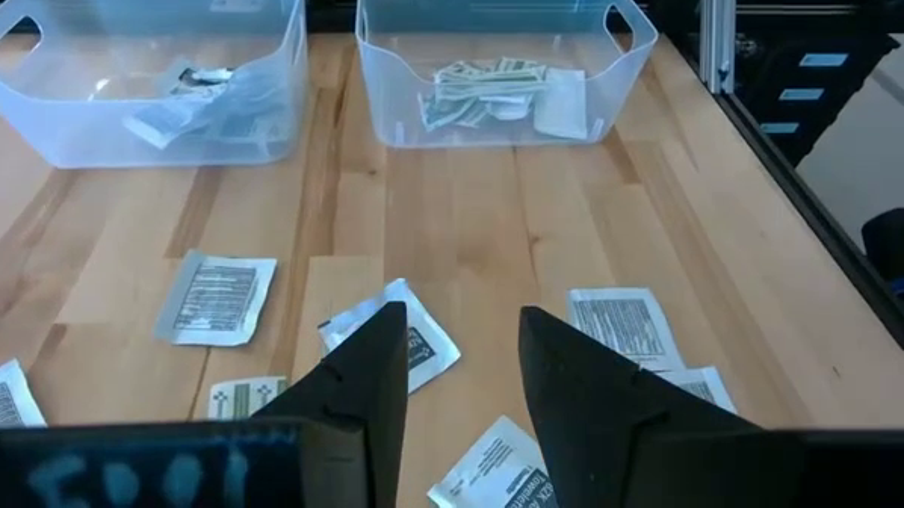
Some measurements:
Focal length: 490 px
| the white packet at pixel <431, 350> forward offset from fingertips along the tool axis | 0.119 m |
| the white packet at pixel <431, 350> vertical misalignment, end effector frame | down 0.083 m |
